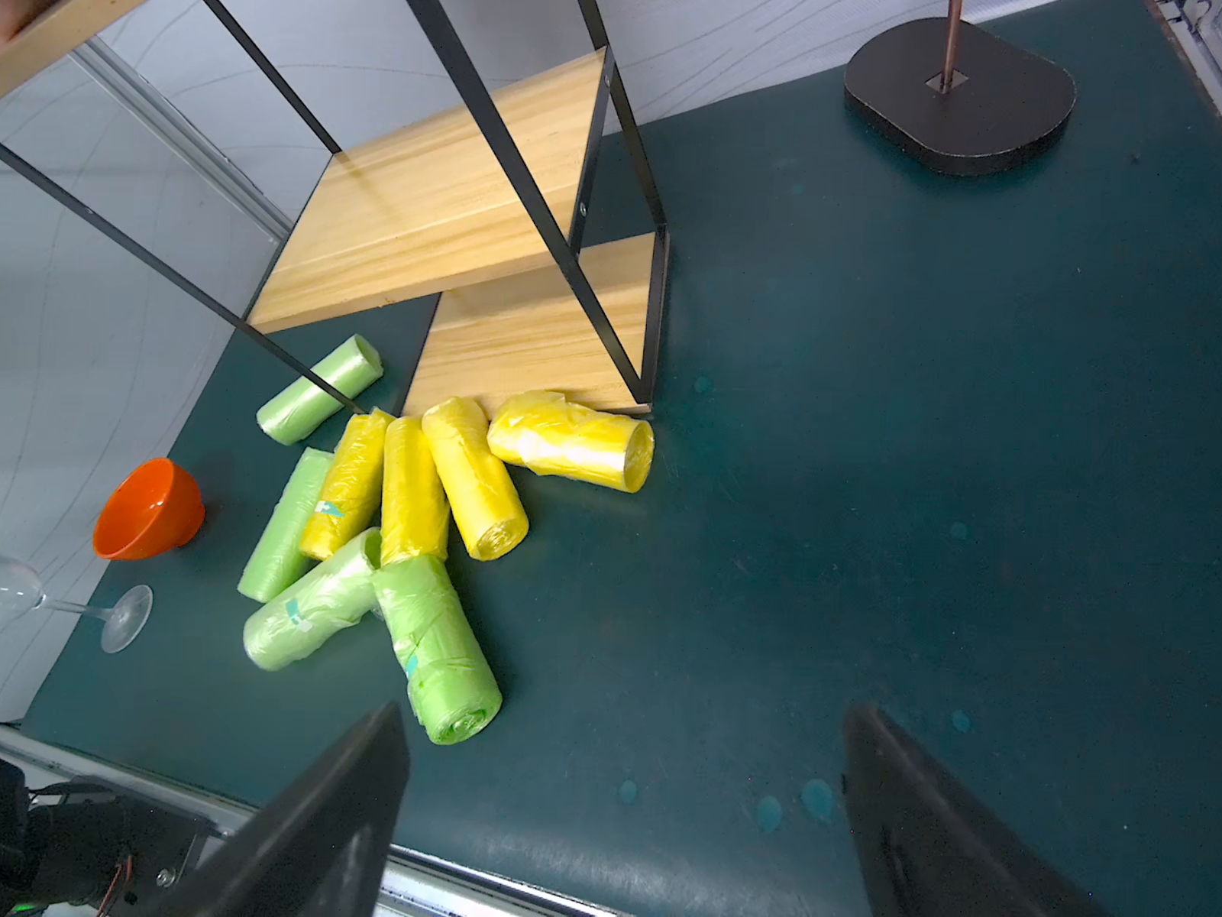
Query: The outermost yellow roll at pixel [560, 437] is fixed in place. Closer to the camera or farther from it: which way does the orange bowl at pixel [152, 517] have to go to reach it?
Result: closer
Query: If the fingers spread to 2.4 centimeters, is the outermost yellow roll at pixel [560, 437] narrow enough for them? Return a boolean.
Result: False
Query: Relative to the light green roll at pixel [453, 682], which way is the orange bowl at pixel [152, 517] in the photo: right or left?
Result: left
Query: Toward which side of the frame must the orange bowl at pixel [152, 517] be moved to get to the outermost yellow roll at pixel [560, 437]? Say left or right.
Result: right
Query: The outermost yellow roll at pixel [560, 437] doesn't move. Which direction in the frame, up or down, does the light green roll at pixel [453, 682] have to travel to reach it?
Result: up
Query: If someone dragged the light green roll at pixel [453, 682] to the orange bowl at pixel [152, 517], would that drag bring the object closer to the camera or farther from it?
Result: farther
